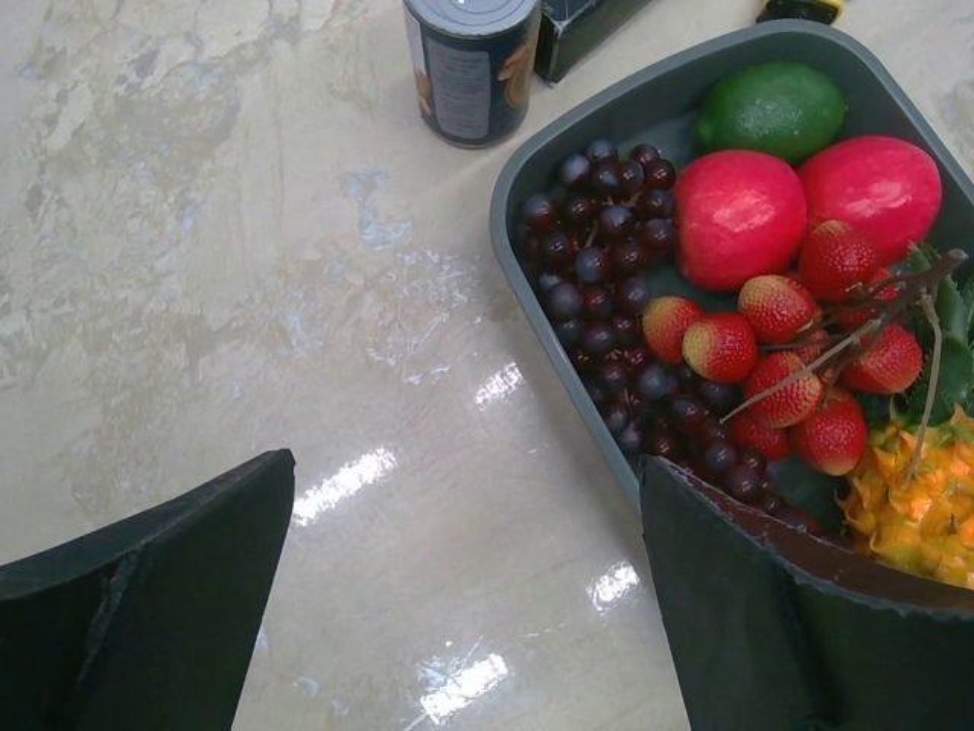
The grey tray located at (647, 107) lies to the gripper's right.
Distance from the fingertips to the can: 9.2 inches.
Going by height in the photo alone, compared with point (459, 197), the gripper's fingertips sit lower.
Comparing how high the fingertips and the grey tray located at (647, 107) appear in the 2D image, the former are lower.
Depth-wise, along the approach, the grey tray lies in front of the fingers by 10.8 inches.
